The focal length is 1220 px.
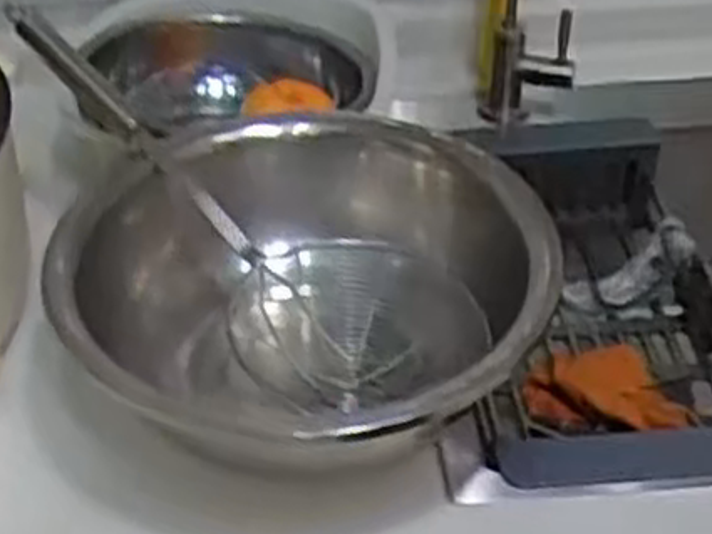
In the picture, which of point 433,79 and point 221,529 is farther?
point 433,79

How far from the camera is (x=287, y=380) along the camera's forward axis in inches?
29.88

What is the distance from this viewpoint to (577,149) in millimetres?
966

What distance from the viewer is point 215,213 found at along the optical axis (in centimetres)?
75.1

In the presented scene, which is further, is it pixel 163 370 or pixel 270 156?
pixel 270 156

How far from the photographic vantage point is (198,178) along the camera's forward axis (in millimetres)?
761

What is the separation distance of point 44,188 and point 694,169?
1.734 feet

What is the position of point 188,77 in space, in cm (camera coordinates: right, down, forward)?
(-12.9, -14.6, 93.0)

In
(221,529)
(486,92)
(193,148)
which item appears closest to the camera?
(221,529)

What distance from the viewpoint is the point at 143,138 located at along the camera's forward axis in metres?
0.778

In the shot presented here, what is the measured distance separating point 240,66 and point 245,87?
0.70 inches

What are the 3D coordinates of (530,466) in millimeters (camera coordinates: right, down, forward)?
(101, 116, 715)

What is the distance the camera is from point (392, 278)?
2.561 feet

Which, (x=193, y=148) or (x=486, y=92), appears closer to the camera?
(x=193, y=148)

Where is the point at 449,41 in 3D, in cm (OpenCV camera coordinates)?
(7.8, -18.8, 101.9)

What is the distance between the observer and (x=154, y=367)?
2.300ft

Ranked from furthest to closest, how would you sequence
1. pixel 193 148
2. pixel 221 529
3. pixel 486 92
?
1. pixel 486 92
2. pixel 193 148
3. pixel 221 529

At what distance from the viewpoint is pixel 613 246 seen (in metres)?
1.030

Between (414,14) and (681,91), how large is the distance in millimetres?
230

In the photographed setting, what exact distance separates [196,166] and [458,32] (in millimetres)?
344

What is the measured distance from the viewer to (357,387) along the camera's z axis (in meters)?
0.755

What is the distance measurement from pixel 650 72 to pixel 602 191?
0.112 m

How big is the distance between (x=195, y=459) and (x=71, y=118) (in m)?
0.289
